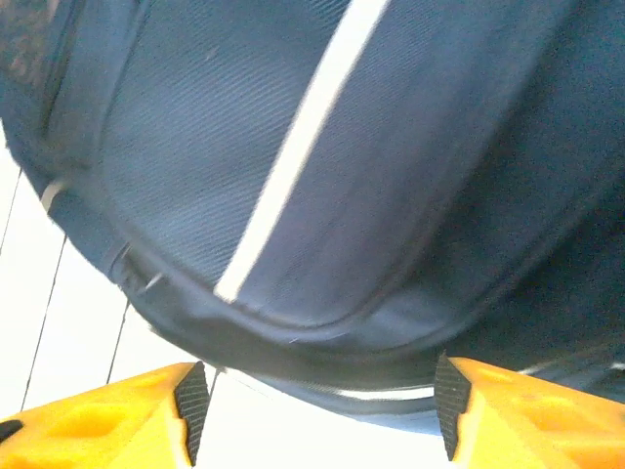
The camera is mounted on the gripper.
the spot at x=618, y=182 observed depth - 11.0 centimetres
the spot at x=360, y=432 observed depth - 21.3 centimetres
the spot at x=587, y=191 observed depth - 11.2 centimetres
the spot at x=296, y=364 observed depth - 15.6 centimetres
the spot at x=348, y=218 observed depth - 13.2 centimetres
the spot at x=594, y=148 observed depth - 10.9 centimetres
